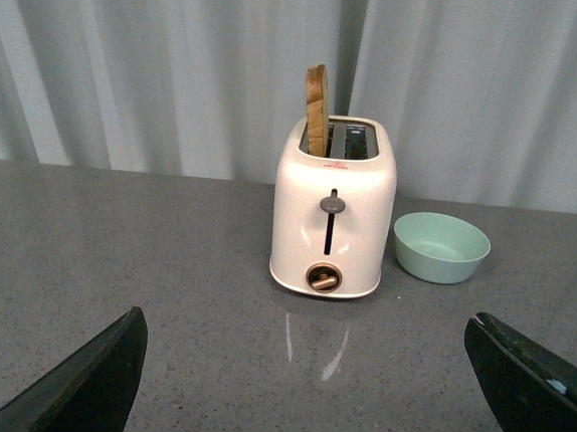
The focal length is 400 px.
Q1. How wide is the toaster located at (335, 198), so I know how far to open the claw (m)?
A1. about 0.121 m

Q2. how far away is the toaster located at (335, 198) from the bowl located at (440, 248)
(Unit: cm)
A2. about 27.5 cm

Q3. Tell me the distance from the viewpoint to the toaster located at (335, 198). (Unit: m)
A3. about 0.376 m

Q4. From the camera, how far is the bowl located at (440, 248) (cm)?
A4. about 57.3 cm

